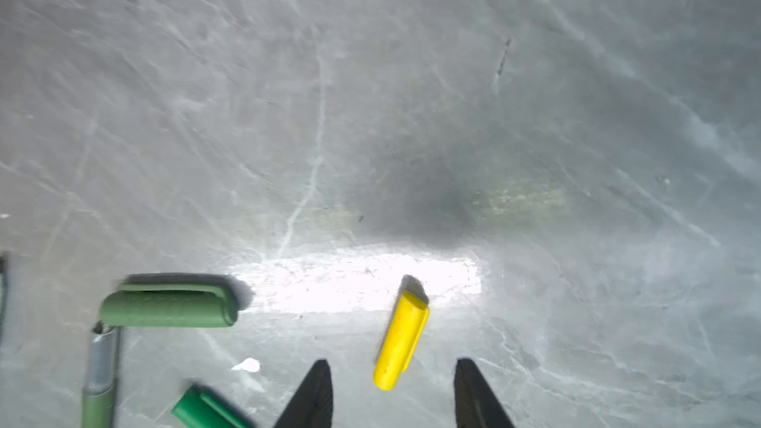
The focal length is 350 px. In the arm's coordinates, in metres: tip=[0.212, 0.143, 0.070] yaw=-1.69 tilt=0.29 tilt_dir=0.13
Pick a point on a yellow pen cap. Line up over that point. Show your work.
Yellow pen cap: at (402, 339)
Spot straight below the gripper: (405, 277)
Gap right in the picture ≈ 0.000 m
Gap up in the picture ≈ -0.023 m
Picture right, in the arm's axes = (cos(yaw), sin(yaw)) = (cos(-1.69), sin(-1.69)) = (-0.119, -0.993)
Picture up, in the arm's axes = (-sin(yaw), cos(yaw)) = (0.993, -0.119)
Move = gap right · picture right + gap up · picture up = 0.000 · (-0.119, -0.993) + (-0.023) · (0.993, -0.119) = (-0.023, 0.003) m
Goal = tip + move = (0.212, 0.143) + (-0.023, 0.003) = (0.189, 0.146) m
Distance to move = √((-0.023)² + 0.003²) = 0.023 m
Lined up before the move (within 0.02 m)? 0.023 ≥ 0.02, so no
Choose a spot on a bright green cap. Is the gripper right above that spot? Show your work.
Bright green cap: at (214, 427)
Spot straight below the gripper: (405, 277)
Gap right in the picture ≈ -0.088 m
Gap up in the picture ≈ -0.070 m
Picture right, in the arm's axes = (cos(yaw), sin(yaw)) = (cos(-1.69), sin(-1.69)) = (-0.119, -0.993)
Picture up, in the arm's axes = (-sin(yaw), cos(yaw)) = (0.993, -0.119)
Move = gap right · picture right + gap up · picture up = -0.088 · (-0.119, -0.993) + (-0.070) · (0.993, -0.119) = (-0.059, 0.096) m
Goal = tip + move = (0.212, 0.143) + (-0.059, 0.096) = (0.153, 0.239) m
Distance to move = √((-0.059)² + 0.096²) = 0.113 m
Lined up (within 0.02 m)? 0.113 ≥ 0.02, so no
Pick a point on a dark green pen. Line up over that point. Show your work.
Dark green pen: at (95, 416)
Spot straight below the gripper: (405, 277)
Gap right in the picture ≈ -0.146 m
Gap up in the picture ≈ -0.068 m
Picture right, in the arm's axes = (cos(yaw), sin(yaw)) = (cos(-1.69), sin(-1.69)) = (-0.119, -0.993)
Picture up, in the arm's axes = (-sin(yaw), cos(yaw)) = (0.993, -0.119)
Move = gap right · picture right + gap up · picture up = -0.146 · (-0.119, -0.993) + (-0.068) · (0.993, -0.119) = (-0.050, 0.153) m
Goal = tip + move = (0.212, 0.143) + (-0.050, 0.153) = (0.162, 0.296) m
Distance to move = √((-0.050)² + 0.153²) = 0.161 m
Lined up before the move (within 0.02 m)? 0.161 ≥ 0.02, so no
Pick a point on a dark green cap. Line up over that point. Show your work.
Dark green cap: at (170, 304)
Spot straight below the gripper: (405, 277)
Gap right in the picture ≈ -0.102 m
Gap up in the picture ≈ -0.011 m
Picture right, in the arm's axes = (cos(yaw), sin(yaw)) = (cos(-1.69), sin(-1.69)) = (-0.119, -0.993)
Picture up, in the arm's axes = (-sin(yaw), cos(yaw)) = (0.993, -0.119)
Move = gap right · picture right + gap up · picture up = -0.102 · (-0.119, -0.993) + (-0.011) · (0.993, -0.119) = (0.001, 0.103) m
Goal = tip + move = (0.212, 0.143) + (0.001, 0.103) = (0.213, 0.246) m
Distance to move = √(0.001² + 0.103²) = 0.103 m
Lined up before the move (within 0.02 m)? 0.103 ≥ 0.02, so no
